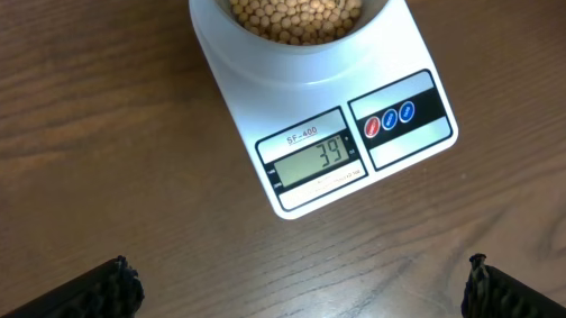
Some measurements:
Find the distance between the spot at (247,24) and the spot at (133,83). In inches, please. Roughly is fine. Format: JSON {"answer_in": 4}
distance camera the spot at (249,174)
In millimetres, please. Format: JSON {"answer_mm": 278}
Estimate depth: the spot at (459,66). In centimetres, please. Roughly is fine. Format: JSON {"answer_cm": 29}
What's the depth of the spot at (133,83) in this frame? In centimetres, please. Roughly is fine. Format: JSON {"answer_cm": 28}
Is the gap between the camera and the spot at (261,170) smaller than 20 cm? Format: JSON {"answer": false}
